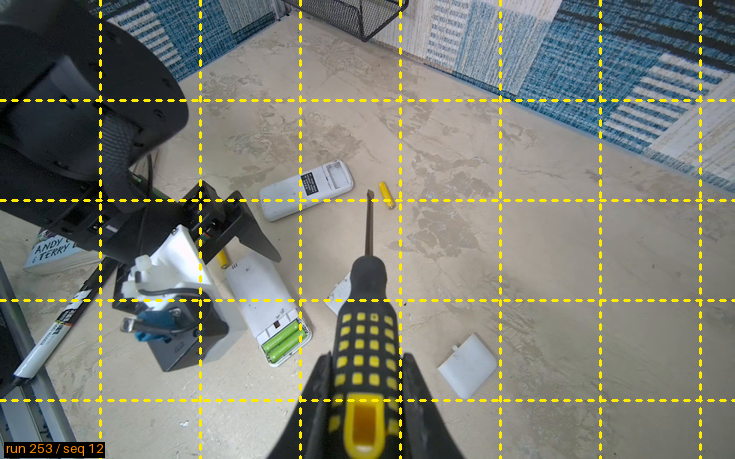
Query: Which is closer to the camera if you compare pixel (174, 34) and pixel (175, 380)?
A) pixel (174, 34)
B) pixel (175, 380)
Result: B) pixel (175, 380)
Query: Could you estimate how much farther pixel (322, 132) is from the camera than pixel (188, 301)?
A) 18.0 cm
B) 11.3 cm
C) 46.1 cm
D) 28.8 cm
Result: D) 28.8 cm
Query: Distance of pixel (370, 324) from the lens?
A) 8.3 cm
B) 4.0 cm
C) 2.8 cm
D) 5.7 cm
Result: A) 8.3 cm
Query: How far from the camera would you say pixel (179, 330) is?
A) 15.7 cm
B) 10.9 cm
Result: A) 15.7 cm
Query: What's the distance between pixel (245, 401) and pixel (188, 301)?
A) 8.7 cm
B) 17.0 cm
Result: B) 17.0 cm
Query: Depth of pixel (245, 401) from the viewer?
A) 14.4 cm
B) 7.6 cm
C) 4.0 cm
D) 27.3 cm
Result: D) 27.3 cm
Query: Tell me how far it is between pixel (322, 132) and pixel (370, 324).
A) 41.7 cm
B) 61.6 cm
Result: A) 41.7 cm
